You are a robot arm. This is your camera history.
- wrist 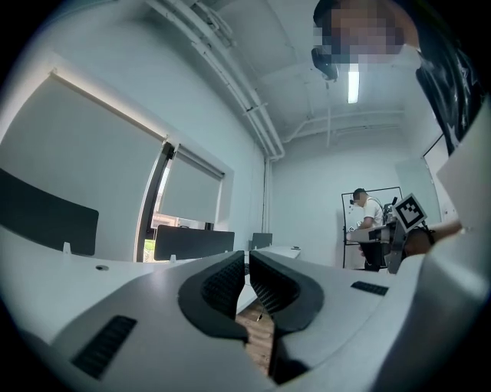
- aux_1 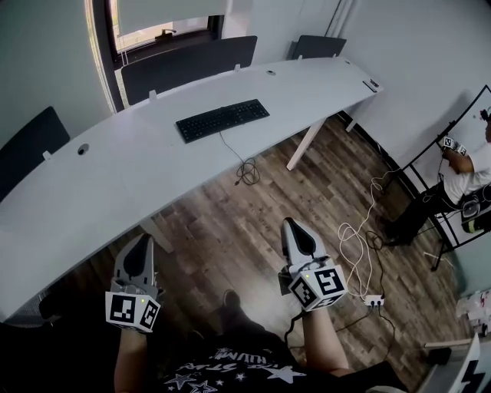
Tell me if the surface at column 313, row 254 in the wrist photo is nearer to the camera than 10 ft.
Yes
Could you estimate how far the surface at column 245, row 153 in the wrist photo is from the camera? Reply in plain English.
The camera is separated from the surface at column 245, row 153 in the wrist photo by 5.9 ft.
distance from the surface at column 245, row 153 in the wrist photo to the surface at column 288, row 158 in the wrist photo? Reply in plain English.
The distance of the surface at column 245, row 153 in the wrist photo from the surface at column 288, row 158 in the wrist photo is about 4.6 ft.
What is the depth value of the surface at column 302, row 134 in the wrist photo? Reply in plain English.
From the lens, the surface at column 302, row 134 in the wrist photo is about 8.0 ft away.
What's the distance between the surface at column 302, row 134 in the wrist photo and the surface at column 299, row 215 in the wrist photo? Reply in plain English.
Between the surface at column 302, row 134 in the wrist photo and the surface at column 299, row 215 in the wrist photo, the distance is 6.3 ft.
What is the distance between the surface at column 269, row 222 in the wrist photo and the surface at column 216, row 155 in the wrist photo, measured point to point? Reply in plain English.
The distance separating the surface at column 269, row 222 in the wrist photo and the surface at column 216, row 155 in the wrist photo is roughly 5.5 ft.
